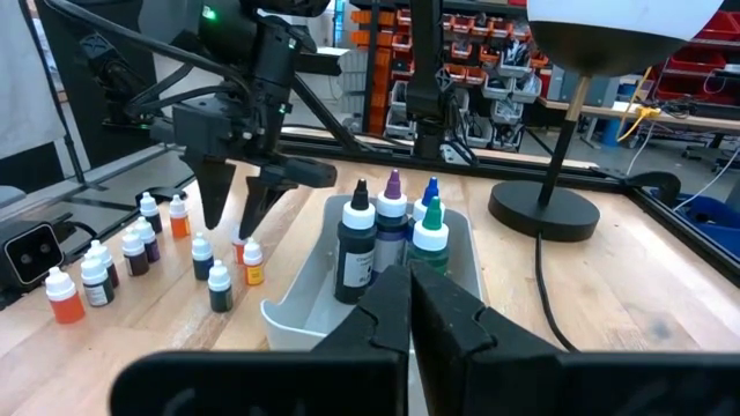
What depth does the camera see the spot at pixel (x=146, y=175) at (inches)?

99.9 in

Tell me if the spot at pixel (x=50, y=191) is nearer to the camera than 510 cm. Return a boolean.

True

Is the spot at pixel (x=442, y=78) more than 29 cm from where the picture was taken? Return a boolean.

True

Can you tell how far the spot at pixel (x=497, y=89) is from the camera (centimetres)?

205.9 cm

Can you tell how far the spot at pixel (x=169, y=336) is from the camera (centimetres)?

30.3 cm

